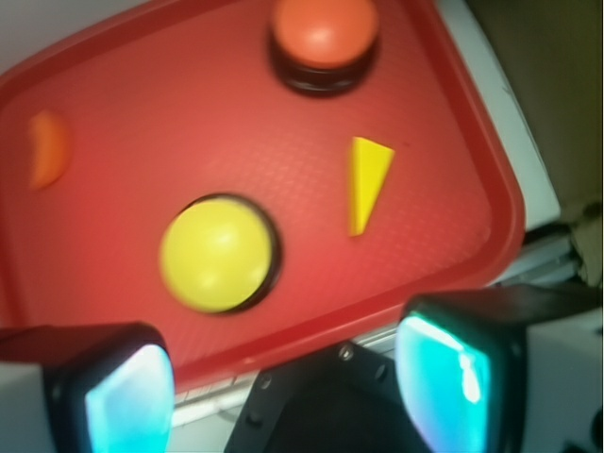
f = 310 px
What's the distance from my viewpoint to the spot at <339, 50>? around 0.216 m
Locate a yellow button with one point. <218, 254>
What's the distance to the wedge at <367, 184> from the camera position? around 0.228 m
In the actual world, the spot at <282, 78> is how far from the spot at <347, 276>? around 0.166 m
